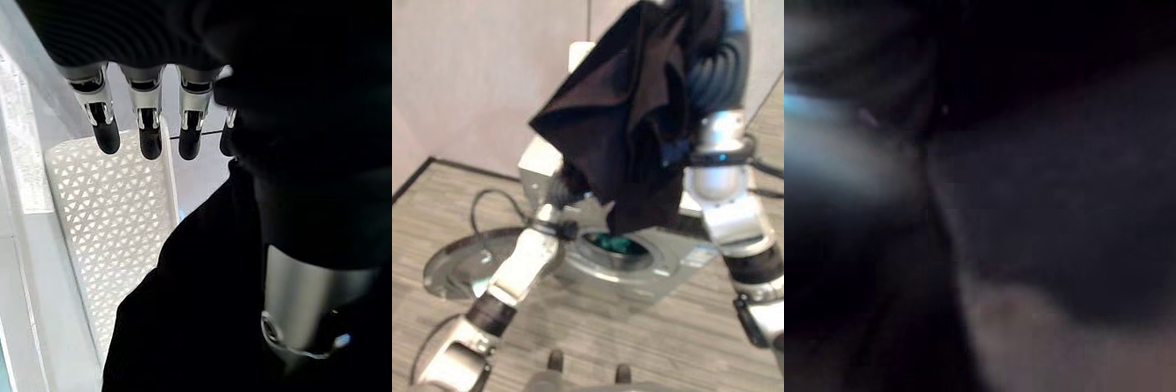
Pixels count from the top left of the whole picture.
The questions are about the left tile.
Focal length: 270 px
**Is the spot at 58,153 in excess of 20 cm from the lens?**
yes

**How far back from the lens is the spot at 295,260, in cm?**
7.3 cm

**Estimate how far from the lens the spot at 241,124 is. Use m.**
0.068 m

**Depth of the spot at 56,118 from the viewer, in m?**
0.392 m

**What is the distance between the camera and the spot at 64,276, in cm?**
29.1 cm

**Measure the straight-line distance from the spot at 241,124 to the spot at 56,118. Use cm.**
39.9 cm

